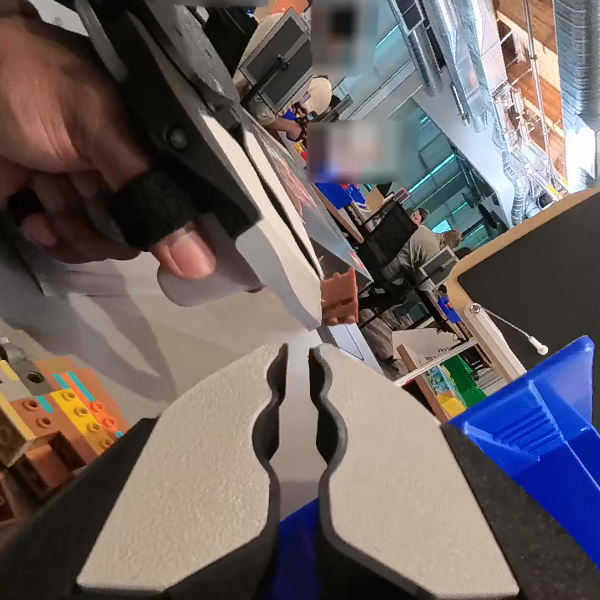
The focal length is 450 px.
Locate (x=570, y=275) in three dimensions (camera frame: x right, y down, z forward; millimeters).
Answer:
(324, -20, 546)

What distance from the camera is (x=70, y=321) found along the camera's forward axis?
0.739ft

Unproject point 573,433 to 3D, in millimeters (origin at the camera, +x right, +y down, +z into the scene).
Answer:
(223, 113, 349)

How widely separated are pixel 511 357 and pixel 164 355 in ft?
1.34

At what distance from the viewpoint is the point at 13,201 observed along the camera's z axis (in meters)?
0.21

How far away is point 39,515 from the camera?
0.07 m

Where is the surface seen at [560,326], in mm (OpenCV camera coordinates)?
(304, 39, 521)

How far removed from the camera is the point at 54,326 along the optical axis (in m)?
0.21

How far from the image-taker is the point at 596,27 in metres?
3.35

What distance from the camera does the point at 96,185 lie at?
195 mm

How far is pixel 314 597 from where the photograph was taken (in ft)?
0.52

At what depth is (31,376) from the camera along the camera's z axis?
0.549ft

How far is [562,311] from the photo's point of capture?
52.9 centimetres
